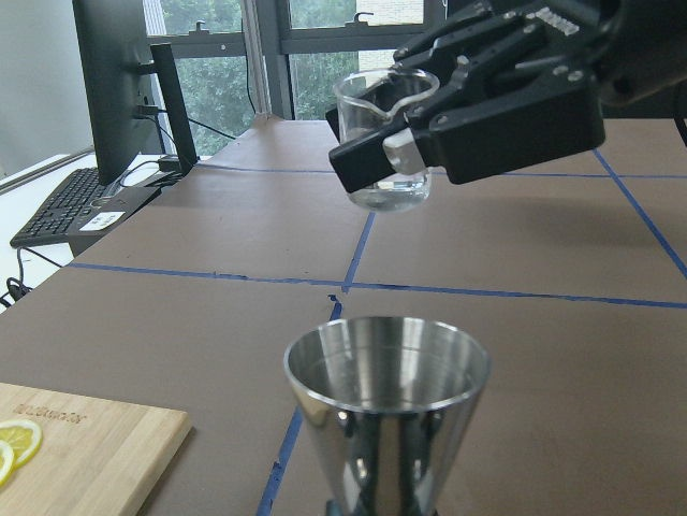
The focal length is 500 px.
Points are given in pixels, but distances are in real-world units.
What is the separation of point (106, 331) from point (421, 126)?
0.471 m

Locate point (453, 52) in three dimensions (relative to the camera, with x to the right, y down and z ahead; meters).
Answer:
(0.054, -0.103, 0.247)

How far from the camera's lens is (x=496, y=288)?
58.6cm

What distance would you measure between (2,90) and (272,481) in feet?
7.308

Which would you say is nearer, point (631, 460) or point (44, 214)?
point (631, 460)

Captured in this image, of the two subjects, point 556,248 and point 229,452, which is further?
point 556,248

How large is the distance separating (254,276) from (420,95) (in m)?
0.450

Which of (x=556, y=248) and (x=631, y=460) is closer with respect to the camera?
(x=631, y=460)

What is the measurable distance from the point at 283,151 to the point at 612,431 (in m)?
0.881

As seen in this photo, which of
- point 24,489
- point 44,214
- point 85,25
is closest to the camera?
point 24,489

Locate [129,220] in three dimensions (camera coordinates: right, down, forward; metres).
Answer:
(-0.351, -0.065, 0.816)

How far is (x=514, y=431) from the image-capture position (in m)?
0.404

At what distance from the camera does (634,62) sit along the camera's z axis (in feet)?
0.663

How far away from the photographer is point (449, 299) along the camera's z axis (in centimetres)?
57.2

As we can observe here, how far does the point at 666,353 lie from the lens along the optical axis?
473 millimetres

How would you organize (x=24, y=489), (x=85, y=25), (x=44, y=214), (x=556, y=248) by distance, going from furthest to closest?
(x=44, y=214) → (x=85, y=25) → (x=556, y=248) → (x=24, y=489)

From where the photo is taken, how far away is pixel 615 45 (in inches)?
7.86

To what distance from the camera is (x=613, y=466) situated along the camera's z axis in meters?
0.370

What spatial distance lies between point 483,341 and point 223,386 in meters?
0.258

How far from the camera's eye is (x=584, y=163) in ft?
3.063

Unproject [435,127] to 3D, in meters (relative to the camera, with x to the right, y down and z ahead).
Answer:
(0.037, -0.054, 0.204)

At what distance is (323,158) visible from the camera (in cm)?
105.1

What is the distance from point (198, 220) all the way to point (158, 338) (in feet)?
0.999
